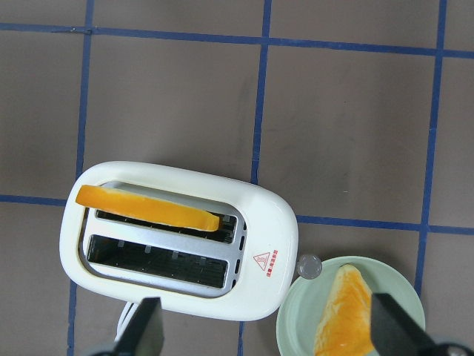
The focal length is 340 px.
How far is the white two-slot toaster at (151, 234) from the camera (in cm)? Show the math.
Actual size ≈ 21.6 cm
Opposite edges: (64, 217), (294, 263)
Size in pixels = √((294 - 64)² + (263 - 217)²) = 235 px
Distance from the camera = focal length · actual size / size in pixels = 340 · 21.6 / 235 = 31.3 cm
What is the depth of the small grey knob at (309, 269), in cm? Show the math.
Actual size ≈ 2.3 cm
Opposite edges: (309, 254), (309, 279)
Size in pixels = 279 - 254 = 25 px
Distance from the camera = focal length · actual size / size in pixels = 340 · 2.3 / 25 = 31.3 cm
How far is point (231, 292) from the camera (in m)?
0.311
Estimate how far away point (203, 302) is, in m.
0.312
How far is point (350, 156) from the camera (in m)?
0.470
